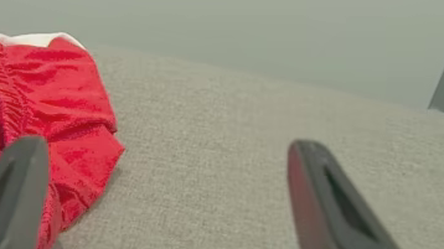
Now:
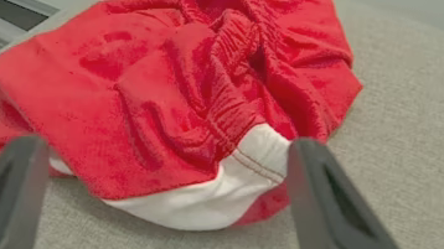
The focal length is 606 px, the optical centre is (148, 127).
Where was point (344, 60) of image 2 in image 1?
[103, 124]
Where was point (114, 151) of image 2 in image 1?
out of view
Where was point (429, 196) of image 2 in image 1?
out of view
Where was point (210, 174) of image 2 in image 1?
out of view
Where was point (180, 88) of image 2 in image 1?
out of view
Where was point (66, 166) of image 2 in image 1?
out of view
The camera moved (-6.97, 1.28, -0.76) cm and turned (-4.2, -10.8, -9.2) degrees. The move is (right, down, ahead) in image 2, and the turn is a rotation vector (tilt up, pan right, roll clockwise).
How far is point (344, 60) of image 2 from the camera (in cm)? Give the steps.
Same point in image 1: (103, 124)
Lens distortion: small
Without the rotation = (103, 124) rotated by (4.2, 10.8, 9.2) degrees = (222, 81)
Parallax in x = 222 - 344 = -122 px
Pixels from centre = 222 - 148 = 74 px
Depth = (focal length × move right - pixels from centre × move ahead) / parallax = (606 × (-6.97) - 74 × (-0.76)) / (-122) = (-4223.82 - (-56.24)) / (-122) = -4167.58 / (-122) = 34.2 cm
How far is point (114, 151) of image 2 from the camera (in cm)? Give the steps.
Same point in image 1: out of view, so can't triangulate
Depth ≈ 25.1 cm
